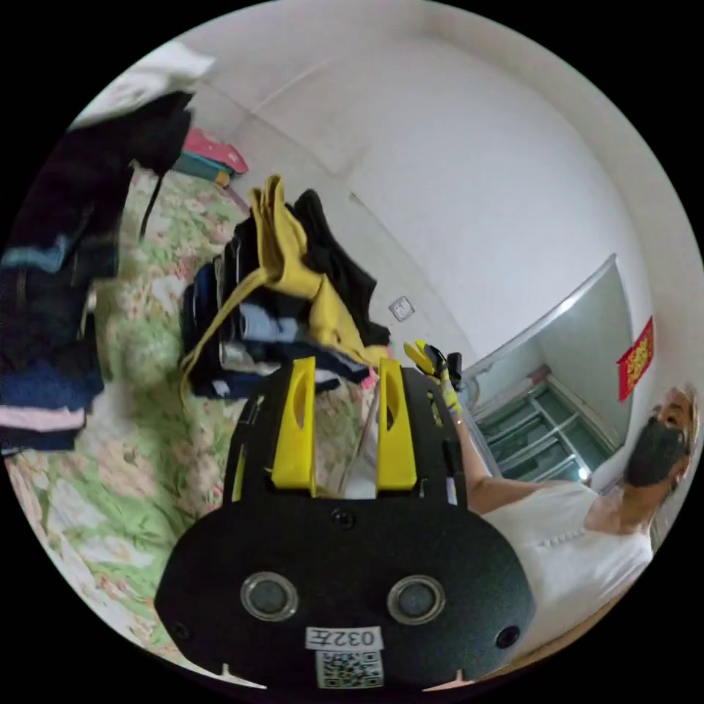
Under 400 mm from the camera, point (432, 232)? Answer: No
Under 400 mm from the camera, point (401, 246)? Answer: No
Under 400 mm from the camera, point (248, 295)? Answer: Yes
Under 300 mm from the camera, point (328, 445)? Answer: No
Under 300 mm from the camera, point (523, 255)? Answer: No
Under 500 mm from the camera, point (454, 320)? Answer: No
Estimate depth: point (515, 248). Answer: ~748 mm
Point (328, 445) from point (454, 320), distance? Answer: ~843 mm
